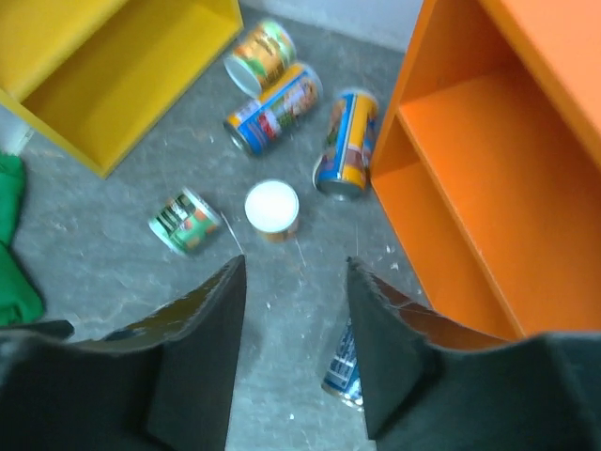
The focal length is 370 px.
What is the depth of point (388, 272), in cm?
49.9
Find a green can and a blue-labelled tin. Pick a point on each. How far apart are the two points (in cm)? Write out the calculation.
Green can: at (186, 220), depth ≈ 46.3 cm
Blue-labelled tin: at (261, 121), depth ≈ 50.2 cm
Difference in the image plane ≈ 16.3 cm
Depth difference = 50.2 - 46.3 = 3.9 cm
Straight-line distance = sqrt(difference in the image plane^2 + depth difference^2) = sqrt(16.3^2 + 3.9^2) = 16.8 cm
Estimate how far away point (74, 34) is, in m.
0.40
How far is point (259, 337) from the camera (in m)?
0.48
